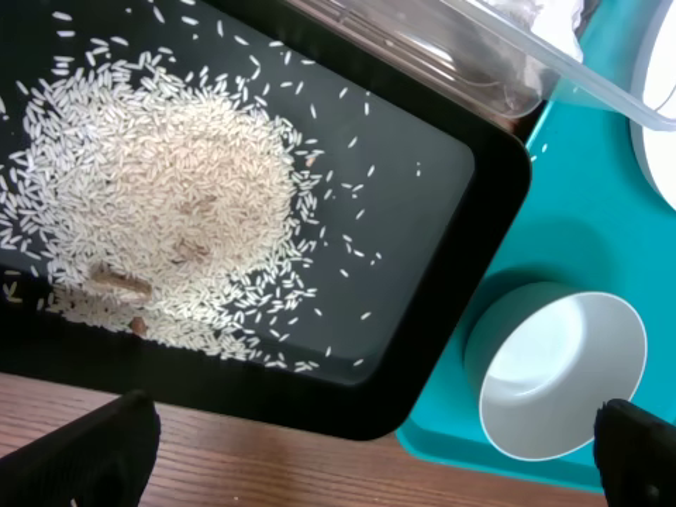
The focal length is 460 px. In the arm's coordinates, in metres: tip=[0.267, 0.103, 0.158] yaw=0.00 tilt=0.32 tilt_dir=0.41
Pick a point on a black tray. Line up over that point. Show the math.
Black tray: pixel (441, 196)
Going straight down, the gripper lands at: (286, 220)
Gap right in the image ~ 0.090 m
Gap up in the image ~ 0.008 m
Image right, in the arm's axes = (cos(yaw), sin(yaw)) = (cos(0.00), sin(0.00)) = (1.000, 0.000)
Image up, in the arm's axes = (-sin(yaw), cos(yaw)) = (0.000, 1.000)
Move = gap right * image right + gap up * image up = 0.090 * (1.000, 0.000) + 0.008 * (0.000, 1.000) = (0.090, 0.008) m
New position = tip + move = (0.267, 0.103) + (0.090, 0.008) = (0.357, 0.111) m
Distance to move = sqrt(0.090**2 + 0.008**2) = 0.090 m
Lined up to begin with (within 0.02 m)? 0.090 >= 0.02, so no
